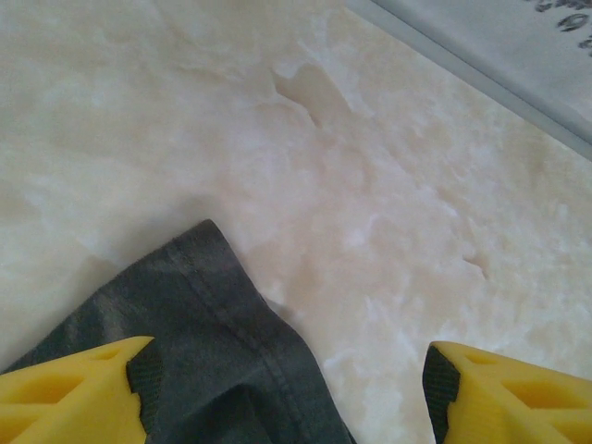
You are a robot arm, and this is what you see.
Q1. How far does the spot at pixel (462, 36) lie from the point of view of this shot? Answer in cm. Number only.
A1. 23.5

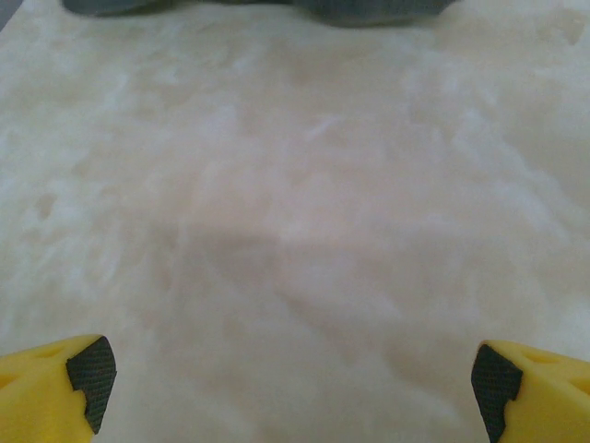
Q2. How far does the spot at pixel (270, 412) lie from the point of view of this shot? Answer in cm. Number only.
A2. 12.1

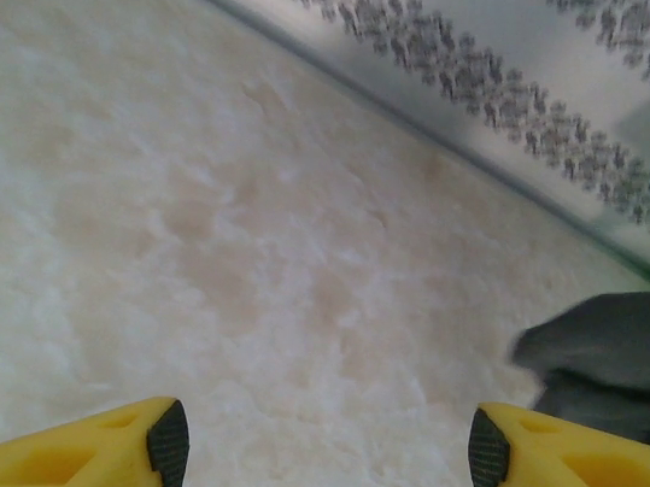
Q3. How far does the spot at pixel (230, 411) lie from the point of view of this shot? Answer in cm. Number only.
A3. 33.9

